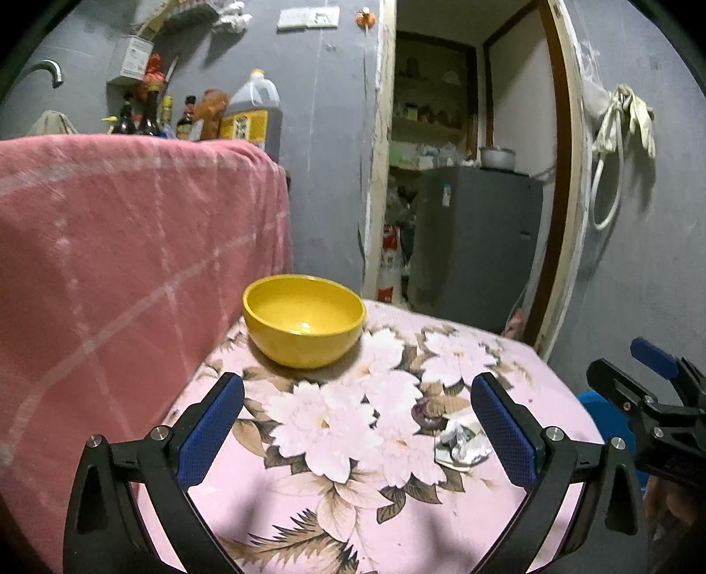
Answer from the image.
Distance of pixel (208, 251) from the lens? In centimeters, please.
roughly 26.1cm
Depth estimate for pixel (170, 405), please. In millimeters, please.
roughly 192mm
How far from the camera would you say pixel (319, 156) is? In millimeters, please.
roughly 607mm
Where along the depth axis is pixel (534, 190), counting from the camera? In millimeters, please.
roughly 978mm
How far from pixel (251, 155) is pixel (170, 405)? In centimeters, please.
roughly 35.0cm
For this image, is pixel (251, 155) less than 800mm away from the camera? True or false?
true
